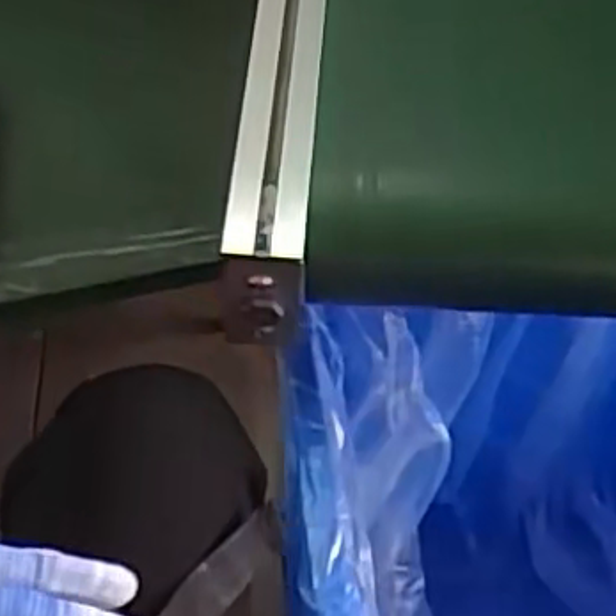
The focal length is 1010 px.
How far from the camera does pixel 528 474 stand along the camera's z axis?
33.19 inches

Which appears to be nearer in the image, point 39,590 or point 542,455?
point 39,590

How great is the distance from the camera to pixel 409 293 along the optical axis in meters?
0.553

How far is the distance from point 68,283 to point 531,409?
0.361 meters

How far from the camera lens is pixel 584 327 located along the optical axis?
70.4 centimetres

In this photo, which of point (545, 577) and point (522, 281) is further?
point (545, 577)

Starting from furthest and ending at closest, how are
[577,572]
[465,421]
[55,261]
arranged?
[577,572]
[465,421]
[55,261]

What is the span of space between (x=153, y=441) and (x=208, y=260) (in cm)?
13.7

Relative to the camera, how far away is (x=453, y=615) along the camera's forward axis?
922 mm

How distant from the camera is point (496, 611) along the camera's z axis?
0.909 m

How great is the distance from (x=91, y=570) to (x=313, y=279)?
23.7cm

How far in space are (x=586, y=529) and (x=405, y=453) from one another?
0.846ft

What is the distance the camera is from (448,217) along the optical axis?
1.806ft

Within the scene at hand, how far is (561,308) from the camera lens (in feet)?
1.797

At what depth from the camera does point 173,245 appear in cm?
63.0

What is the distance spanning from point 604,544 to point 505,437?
17.7cm

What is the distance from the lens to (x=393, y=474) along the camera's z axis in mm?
706

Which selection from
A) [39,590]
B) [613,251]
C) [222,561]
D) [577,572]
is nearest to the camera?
[39,590]

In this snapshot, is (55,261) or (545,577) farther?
(545,577)

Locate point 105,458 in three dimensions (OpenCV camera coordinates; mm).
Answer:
(-107, 80, 547)

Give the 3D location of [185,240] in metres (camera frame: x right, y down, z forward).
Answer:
(-0.076, -0.042, 0.630)

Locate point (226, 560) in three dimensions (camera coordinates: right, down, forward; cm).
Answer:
(-3.8, 11.8, 48.4)

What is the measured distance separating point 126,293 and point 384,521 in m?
0.271
